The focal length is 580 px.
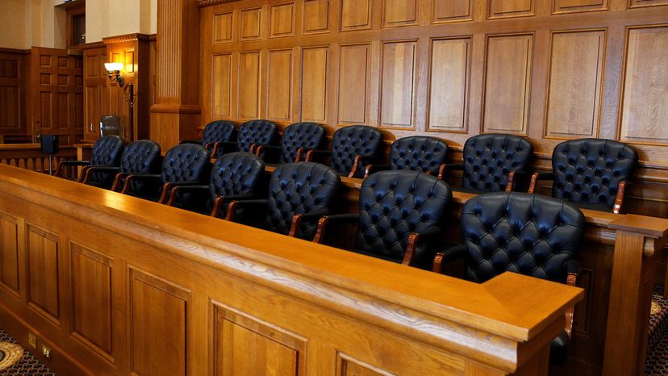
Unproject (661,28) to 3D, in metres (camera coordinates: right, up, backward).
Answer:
(2.26, 1.10, -4.00)

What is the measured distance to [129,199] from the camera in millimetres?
2393

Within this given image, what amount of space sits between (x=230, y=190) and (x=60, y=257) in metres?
1.48

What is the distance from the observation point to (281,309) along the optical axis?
157 cm

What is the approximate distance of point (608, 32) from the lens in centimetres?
420

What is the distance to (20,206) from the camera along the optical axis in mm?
2924

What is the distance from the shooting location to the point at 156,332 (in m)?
2.01

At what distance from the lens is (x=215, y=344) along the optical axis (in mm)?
1781

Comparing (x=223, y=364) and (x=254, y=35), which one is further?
(x=254, y=35)

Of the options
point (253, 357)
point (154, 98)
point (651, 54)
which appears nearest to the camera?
point (253, 357)

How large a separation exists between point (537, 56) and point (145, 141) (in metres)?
3.37

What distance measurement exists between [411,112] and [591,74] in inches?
61.3

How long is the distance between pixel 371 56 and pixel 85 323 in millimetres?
3854

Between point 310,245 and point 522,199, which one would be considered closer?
point 310,245

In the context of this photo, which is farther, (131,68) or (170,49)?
(131,68)

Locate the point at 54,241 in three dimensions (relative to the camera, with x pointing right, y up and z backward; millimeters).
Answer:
(-1260, -242, -2611)

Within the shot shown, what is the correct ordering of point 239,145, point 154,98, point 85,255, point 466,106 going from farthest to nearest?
point 154,98 → point 239,145 → point 466,106 → point 85,255

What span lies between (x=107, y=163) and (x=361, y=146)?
2341 mm

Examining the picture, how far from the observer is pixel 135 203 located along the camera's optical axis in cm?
229

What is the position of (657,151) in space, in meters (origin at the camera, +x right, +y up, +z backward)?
(2.24, 0.25, -4.02)

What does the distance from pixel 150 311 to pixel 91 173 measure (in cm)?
343

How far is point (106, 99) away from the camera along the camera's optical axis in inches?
375

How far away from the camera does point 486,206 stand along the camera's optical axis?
2547 mm
